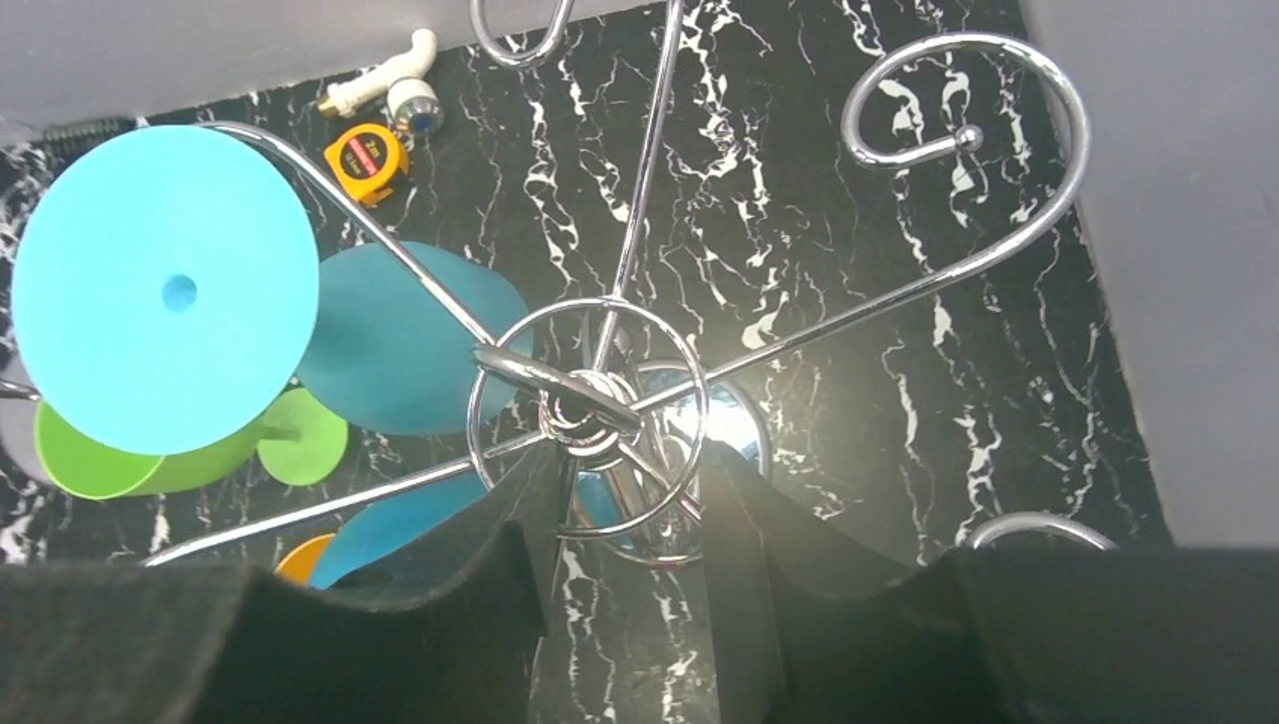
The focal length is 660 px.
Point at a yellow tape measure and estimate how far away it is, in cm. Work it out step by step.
Pixel: (365, 157)
Opposite edges: (344, 133), (391, 188)
Span in the image = sqrt((391 - 344)^2 + (188 - 133)^2) = 72 px
Physical span: about 5.9 cm
Distance = focal length * physical span / span in the image = 660 * 5.9 / 72 = 54.1 cm
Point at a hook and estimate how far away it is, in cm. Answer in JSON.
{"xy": [530, 59], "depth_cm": 52.2}
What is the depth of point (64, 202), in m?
0.148
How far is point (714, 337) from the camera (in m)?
0.477
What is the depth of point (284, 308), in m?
0.145
